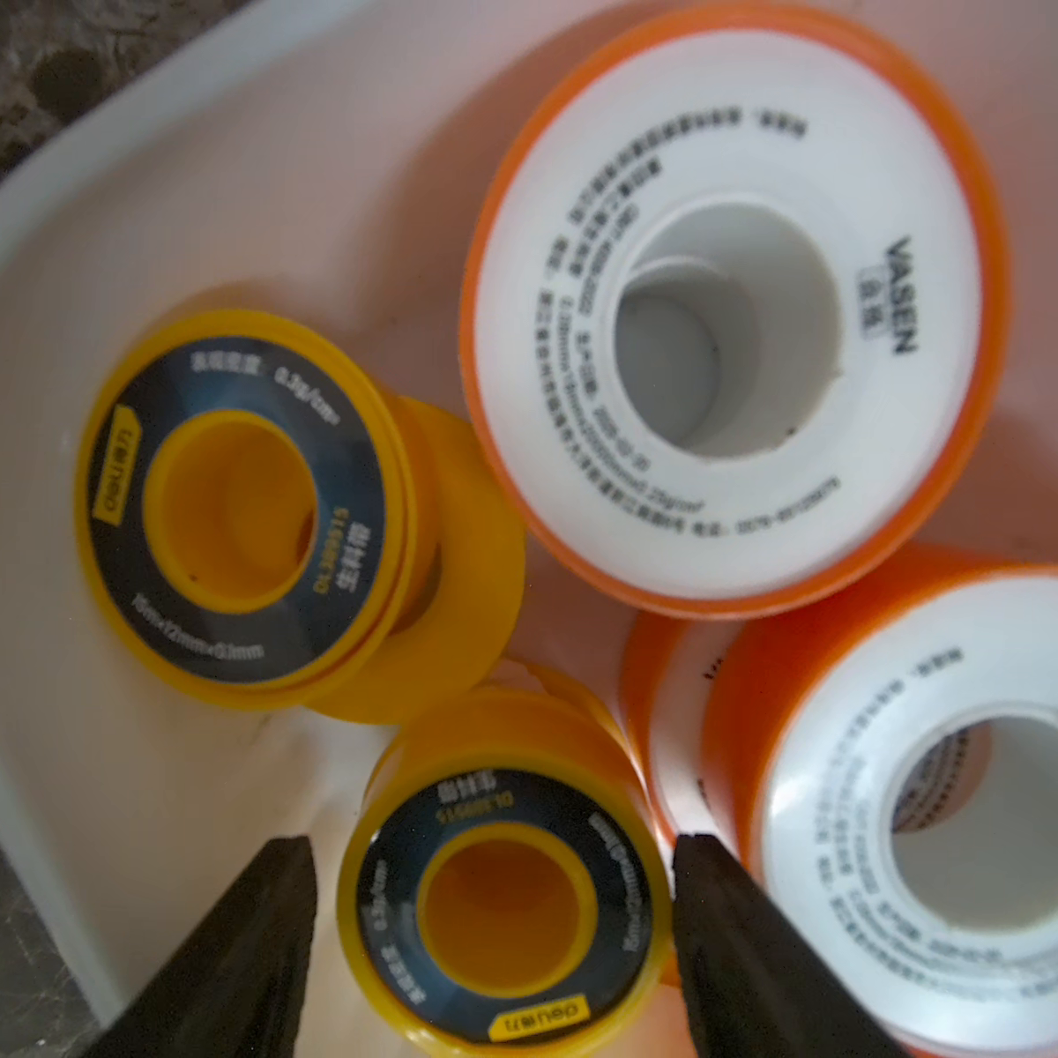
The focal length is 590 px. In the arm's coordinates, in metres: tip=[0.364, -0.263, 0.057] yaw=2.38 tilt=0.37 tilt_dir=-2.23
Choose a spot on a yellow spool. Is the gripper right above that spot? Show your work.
Yellow spool: pixel (504, 901)
Going straight down, the gripper lands at: (489, 850)
Error right in the image: about 0.003 m
Error up in the image: about -0.009 m
Image right, in the arm's axes = (cos(yaw), sin(yaw)) = (cos(2.38), sin(2.38)) = (-0.724, 0.690)
Image up, in the arm's axes = (-sin(yaw), cos(yaw)) = (-0.690, -0.724)
Move = error right * image right + error up * image up = 0.003 * (-0.724, 0.690) + (-0.009) * (-0.690, -0.724) = (0.004, 0.009) m
Target = tip + move = (0.364, -0.263) + (0.004, 0.009) = (0.368, -0.254) m
Length of the move = sqrt(0.004^2 + 0.009^2) = 0.010 m
Lined up (within 0.02 m)? 0.010 < 0.02, so yes
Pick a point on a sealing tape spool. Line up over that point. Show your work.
Sealing tape spool: pixel (780, 475)
Going straight down, the gripper lands at: (489, 850)
Error right in the image: about 0.040 m
Error up in the image: about 0.058 m
Image right, in the arm's axes = (cos(yaw), sin(yaw)) = (cos(2.38), sin(2.38)) = (-0.724, 0.690)
Image up, in the arm's axes = (-sin(yaw), cos(yaw)) = (-0.690, -0.724)
Move = error right * image right + error up * image up = 0.040 * (-0.724, 0.690) + 0.058 * (-0.690, -0.724) = (-0.069, -0.014) m
Target = tip + move = (0.364, -0.263) + (-0.069, -0.014) = (0.295, -0.277) m
Length of the move = sqrt((-0.069)^2 + (-0.014)^2) = 0.070 m
Lined up already (within 0.02 m)? 0.070 >= 0.02, so no
